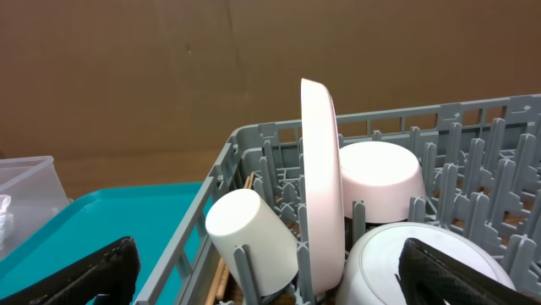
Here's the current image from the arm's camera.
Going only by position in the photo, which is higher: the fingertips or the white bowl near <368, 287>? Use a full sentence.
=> In the photo, the fingertips appear higher than the white bowl near <368, 287>.
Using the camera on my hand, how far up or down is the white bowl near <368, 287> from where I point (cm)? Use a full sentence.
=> According to the wrist camera, the white bowl near <368, 287> sits relative to the claw's center line at 7.7 cm down.
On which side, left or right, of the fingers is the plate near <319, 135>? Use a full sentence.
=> With respect to the fingers, the plate near <319, 135> is located on the right.
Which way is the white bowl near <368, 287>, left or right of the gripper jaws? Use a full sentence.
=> To grasp the white bowl near <368, 287>, the jaws have to slide right.
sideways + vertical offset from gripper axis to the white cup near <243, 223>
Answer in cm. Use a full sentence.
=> In the end effector's frame, pointing the fingers straight at the white cup near <243, 223> calls for a shift of 2.2 cm to the left and 8.2 cm down.
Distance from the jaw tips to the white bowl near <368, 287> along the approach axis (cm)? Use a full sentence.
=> Along the tool axis, the white bowl near <368, 287> sits beyond the tool tip by 4.9 cm.
